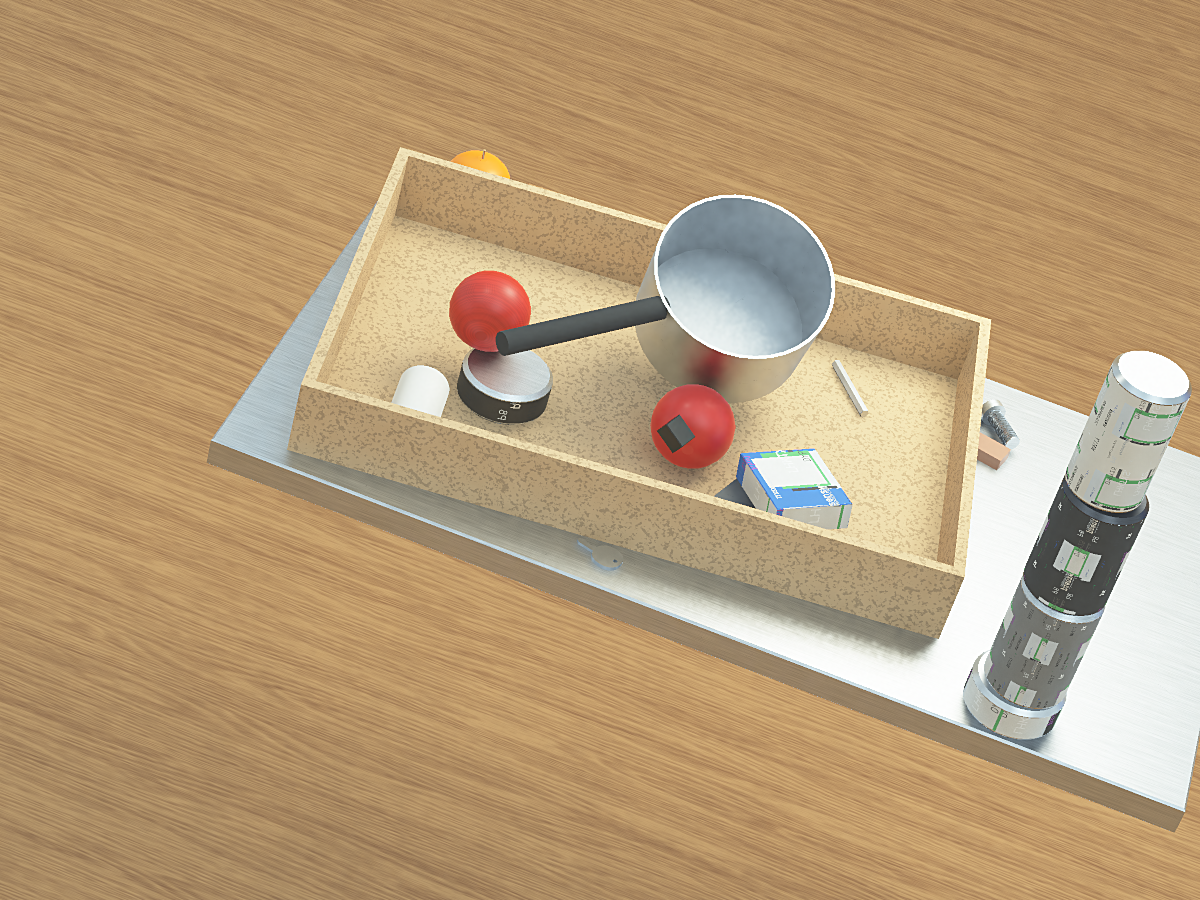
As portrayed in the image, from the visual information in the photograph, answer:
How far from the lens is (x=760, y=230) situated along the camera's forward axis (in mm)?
2762

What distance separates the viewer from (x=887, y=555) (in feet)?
8.421

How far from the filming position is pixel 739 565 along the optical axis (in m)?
2.600

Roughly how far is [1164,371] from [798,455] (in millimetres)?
435

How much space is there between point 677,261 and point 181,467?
1004 millimetres

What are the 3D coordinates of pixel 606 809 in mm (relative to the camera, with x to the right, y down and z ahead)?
(7, 402, 3305)

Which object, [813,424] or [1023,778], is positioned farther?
[1023,778]

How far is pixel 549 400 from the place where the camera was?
107.92 inches

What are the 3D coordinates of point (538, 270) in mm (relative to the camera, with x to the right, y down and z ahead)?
(-60, -176, 2895)

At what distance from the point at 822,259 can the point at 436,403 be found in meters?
0.384

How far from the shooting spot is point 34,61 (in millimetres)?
4169

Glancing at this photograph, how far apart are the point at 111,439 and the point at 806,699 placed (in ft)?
2.946

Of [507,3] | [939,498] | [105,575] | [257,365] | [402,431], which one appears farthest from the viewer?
[507,3]

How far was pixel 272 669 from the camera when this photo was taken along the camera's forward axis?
335.2 cm

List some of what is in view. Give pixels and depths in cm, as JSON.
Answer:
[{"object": "bolt", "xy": [999, 423], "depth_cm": 285.4}]

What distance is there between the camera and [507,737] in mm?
3355

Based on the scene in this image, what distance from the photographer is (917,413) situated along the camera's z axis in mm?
2859

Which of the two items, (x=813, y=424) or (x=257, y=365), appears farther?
(x=257, y=365)
